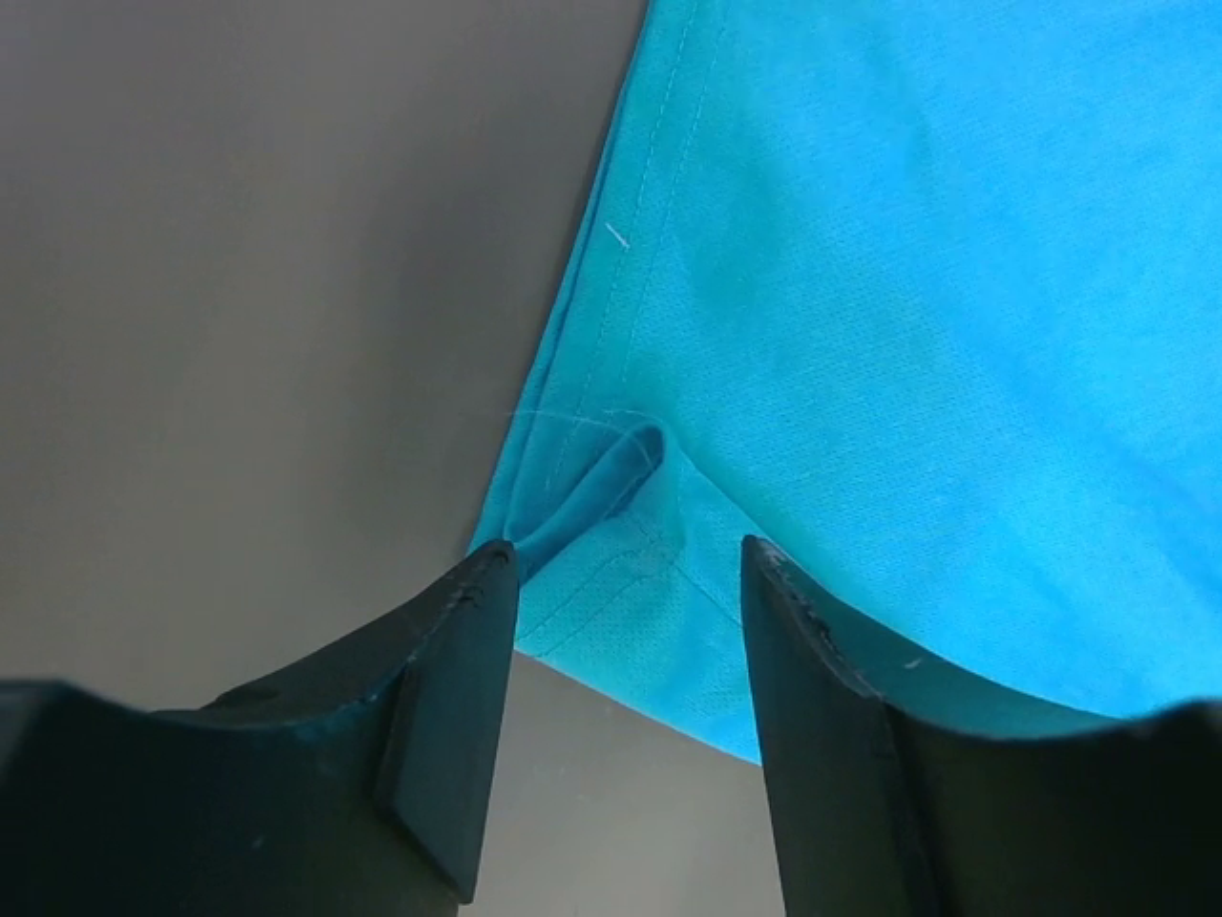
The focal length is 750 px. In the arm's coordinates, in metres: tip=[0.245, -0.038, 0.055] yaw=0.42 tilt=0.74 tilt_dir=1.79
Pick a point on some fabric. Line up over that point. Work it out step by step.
Fabric: pixel (888, 314)
Where the gripper would land: (604, 522)
Error right in the picture ≈ 0.073 m
Error up in the picture ≈ 0.048 m
Picture right, in the arm's axes = (cos(yaw), sin(yaw)) = (cos(0.42), sin(0.42)) = (0.913, 0.408)
Picture up, in the arm's axes = (-sin(yaw), cos(yaw)) = (-0.408, 0.913)
Move = error right × picture right + error up × picture up = 0.073 × (0.913, 0.408) + 0.048 × (-0.408, 0.913) = (0.047, 0.074) m
New position = tip + move = (0.245, -0.038) + (0.047, 0.074) = (0.292, 0.036) m
Distance to move = √(0.047² + 0.074²) = 0.088 m
Lined up already (within 0.02 m)? 0.088 ≥ 0.02, so no
